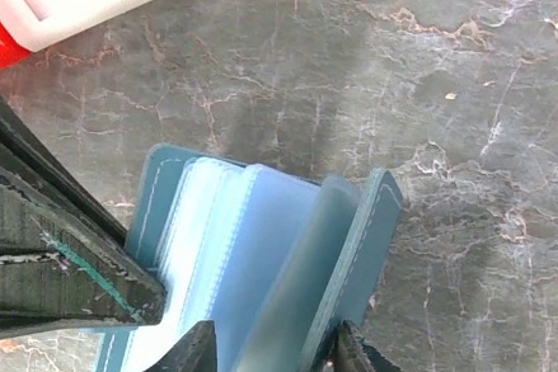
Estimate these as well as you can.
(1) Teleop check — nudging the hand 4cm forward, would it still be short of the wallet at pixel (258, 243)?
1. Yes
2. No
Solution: 2
